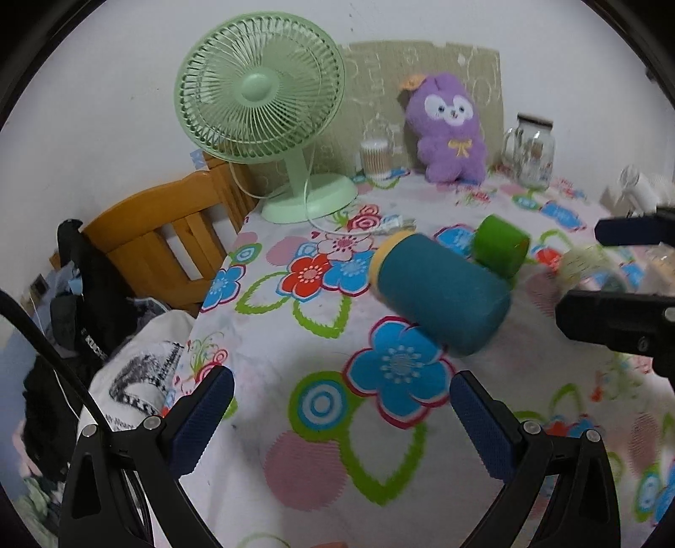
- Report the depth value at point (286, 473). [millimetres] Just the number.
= 142
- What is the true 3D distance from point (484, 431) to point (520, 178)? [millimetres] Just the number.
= 484
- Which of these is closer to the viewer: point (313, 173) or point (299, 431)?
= point (299, 431)
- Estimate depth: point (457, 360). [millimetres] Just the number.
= 181
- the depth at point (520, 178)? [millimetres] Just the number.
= 361
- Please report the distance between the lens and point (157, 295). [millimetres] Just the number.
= 674
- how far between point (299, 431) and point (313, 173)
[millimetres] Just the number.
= 483
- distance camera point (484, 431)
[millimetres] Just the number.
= 73
